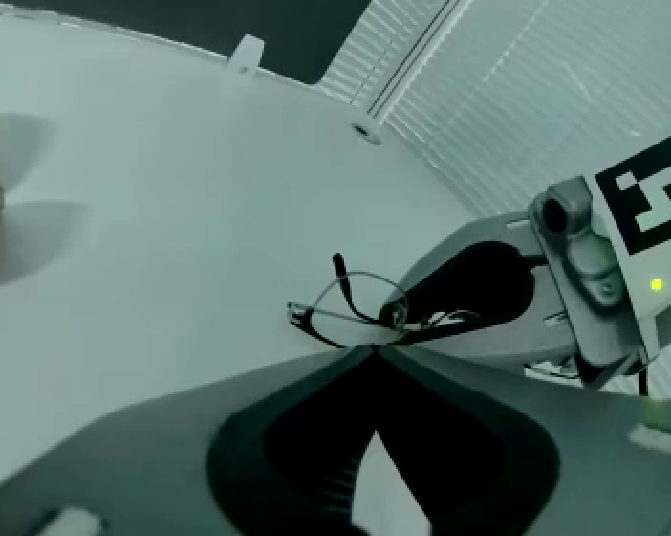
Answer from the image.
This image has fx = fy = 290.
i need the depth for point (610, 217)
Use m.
Roughly 0.093 m.
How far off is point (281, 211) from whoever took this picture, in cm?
Approximately 22.3 cm.
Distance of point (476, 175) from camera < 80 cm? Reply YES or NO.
YES.
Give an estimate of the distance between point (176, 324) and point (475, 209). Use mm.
Around 515 mm, point to point.
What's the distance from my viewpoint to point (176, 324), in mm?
132 mm, roughly.
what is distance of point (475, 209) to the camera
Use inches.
Point (475, 209) sits about 19.6 in away.
